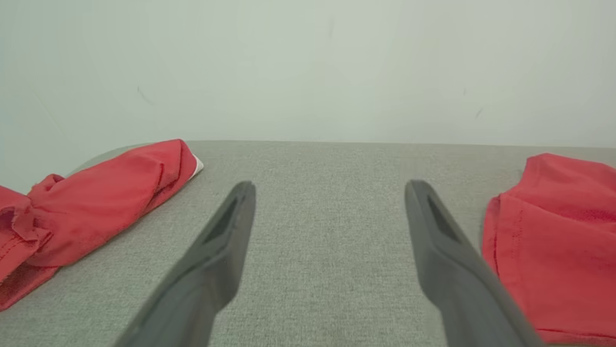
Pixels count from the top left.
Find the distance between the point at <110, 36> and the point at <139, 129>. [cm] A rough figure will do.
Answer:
~16 centimetres
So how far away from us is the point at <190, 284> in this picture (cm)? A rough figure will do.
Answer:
~7 centimetres
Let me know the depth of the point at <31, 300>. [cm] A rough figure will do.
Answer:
~26 centimetres
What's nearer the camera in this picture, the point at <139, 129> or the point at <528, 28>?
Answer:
The point at <528, 28>
